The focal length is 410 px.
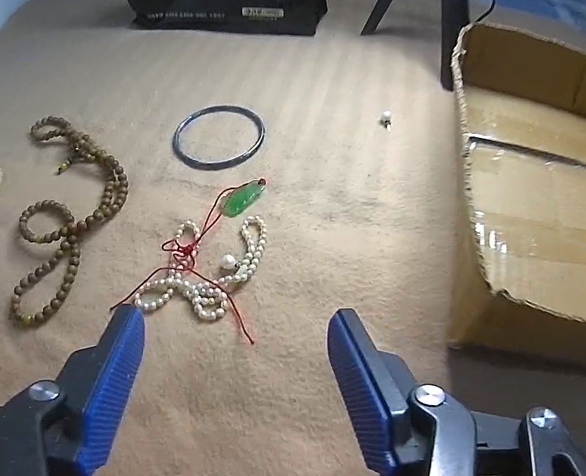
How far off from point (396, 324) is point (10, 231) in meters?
0.276

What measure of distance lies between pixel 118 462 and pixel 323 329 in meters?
0.129

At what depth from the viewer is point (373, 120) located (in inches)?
12.41

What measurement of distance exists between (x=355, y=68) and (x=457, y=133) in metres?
0.147

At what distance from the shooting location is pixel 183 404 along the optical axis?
19.4 centimetres

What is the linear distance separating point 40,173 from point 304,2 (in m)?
0.310

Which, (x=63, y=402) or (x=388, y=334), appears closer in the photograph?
(x=63, y=402)

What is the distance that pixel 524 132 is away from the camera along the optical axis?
0.292 m

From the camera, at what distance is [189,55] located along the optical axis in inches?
15.33

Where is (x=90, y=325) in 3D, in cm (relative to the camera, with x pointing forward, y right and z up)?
(21.8, -11.7, -5.4)

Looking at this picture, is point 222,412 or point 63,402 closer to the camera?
point 63,402

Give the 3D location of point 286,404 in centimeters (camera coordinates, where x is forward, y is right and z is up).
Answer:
(19.4, -0.1, -8.3)

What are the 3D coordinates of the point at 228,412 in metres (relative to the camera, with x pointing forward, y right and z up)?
(0.192, -0.030, -0.088)

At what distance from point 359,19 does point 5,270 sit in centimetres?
43.7

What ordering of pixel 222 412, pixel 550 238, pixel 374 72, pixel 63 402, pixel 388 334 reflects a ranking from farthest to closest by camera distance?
pixel 374 72 → pixel 550 238 → pixel 388 334 → pixel 222 412 → pixel 63 402

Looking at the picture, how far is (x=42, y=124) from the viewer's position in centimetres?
33.1

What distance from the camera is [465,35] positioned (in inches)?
11.49

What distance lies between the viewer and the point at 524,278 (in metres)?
0.219

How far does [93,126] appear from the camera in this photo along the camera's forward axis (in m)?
0.328

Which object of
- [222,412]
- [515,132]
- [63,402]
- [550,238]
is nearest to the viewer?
[63,402]

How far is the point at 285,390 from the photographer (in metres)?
0.198

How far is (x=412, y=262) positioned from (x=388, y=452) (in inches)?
6.97

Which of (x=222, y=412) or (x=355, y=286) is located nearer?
(x=222, y=412)
